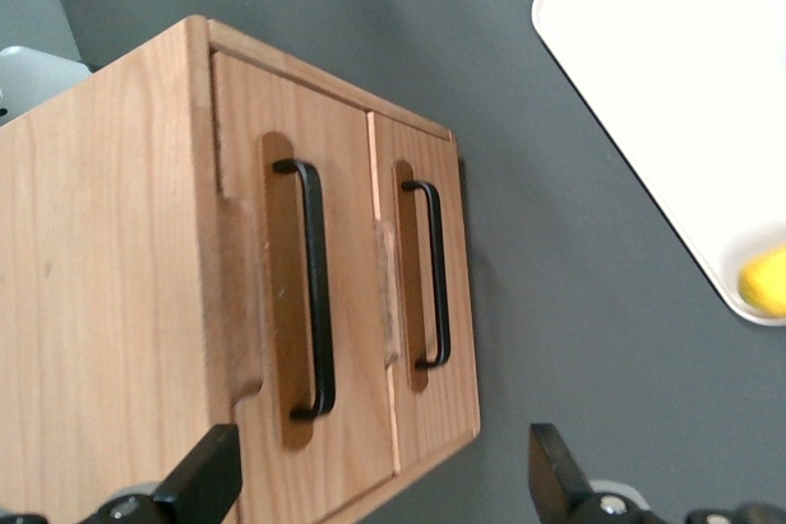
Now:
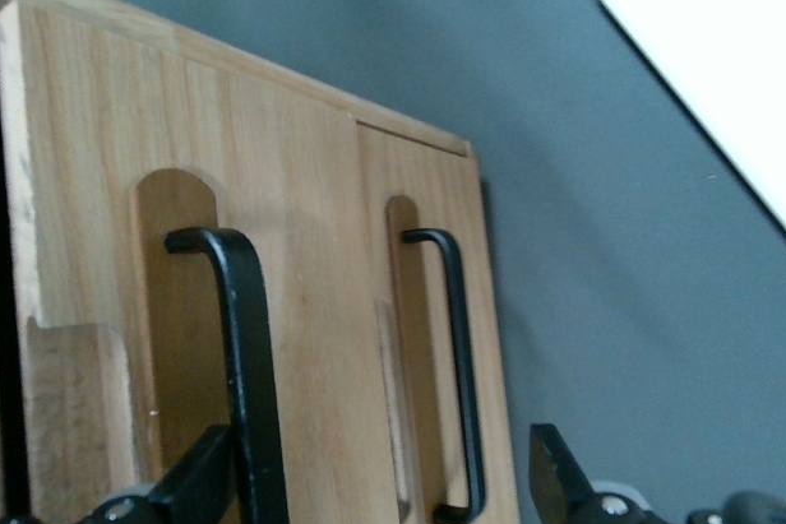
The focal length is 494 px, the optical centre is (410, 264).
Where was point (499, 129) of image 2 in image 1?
[473, 125]
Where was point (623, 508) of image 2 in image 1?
on the gripper
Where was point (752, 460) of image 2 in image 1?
[629, 347]
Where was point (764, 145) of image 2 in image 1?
[640, 139]
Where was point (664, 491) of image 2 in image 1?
[576, 374]
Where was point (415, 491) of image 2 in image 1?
[404, 347]
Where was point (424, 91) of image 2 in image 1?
[421, 96]
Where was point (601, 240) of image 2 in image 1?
[539, 202]
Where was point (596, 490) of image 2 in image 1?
on the gripper
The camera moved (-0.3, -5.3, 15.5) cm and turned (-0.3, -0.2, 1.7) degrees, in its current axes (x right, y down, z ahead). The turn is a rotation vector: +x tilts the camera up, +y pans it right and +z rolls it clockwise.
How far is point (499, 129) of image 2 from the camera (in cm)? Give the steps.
Same point in image 1: (473, 125)
Lens distortion: small
Corrected for the turn = (473, 125) rotated by (0.3, 0.2, -1.7) degrees = (471, 120)
Shift in x = 471 − 499 = -28 px
Pixels from centre = 471 − 410 = 61 px
Depth = (focal length × move right − pixels from centre × move ahead) ÷ shift = (494 × (-0.3) − 61 × 15.5) ÷ (-28) = (-148.2 − 945.5) ÷ (-28) = -1093.7 ÷ (-28) = 39.1 cm
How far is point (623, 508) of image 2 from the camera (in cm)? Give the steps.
Same point in image 1: it moves with the camera, so can't triangulate
Depth by eye ≈ 9.4 cm
